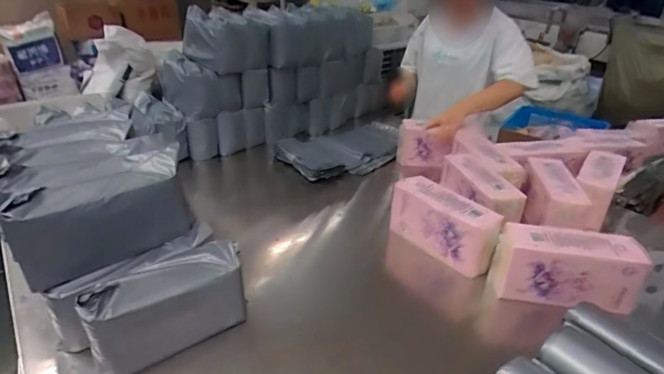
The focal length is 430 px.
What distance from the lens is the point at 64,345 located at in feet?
2.28

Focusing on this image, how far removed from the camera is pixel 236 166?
50.16 inches

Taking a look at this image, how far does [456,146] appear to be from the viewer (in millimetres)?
1376

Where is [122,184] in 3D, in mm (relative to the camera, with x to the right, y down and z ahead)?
(-318, -4, 646)

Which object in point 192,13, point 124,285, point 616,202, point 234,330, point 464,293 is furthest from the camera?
point 616,202

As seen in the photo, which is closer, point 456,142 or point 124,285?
point 124,285

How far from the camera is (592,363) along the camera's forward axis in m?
0.66

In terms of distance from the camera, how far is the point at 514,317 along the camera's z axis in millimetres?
881

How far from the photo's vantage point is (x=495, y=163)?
113.3 cm

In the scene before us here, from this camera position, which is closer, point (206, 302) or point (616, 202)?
point (206, 302)

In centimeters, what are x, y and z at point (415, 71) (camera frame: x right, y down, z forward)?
(35.3, -48.7, 178.9)

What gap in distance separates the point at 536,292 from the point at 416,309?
27.2 centimetres

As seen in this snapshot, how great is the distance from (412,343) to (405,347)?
0.02 metres

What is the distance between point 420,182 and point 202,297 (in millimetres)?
575

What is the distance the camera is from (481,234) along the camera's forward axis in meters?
0.87

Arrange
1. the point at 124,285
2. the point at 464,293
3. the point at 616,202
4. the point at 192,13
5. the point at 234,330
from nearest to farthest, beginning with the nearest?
the point at 124,285
the point at 234,330
the point at 464,293
the point at 192,13
the point at 616,202

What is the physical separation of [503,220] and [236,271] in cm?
56.6

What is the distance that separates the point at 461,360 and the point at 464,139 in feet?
2.20

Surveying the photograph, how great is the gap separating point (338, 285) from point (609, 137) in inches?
43.49

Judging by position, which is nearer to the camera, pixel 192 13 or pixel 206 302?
pixel 206 302

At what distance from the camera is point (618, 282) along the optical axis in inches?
32.11

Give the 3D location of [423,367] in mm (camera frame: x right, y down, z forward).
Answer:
(213, 420, 988)

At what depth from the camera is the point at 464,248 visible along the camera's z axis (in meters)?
0.89
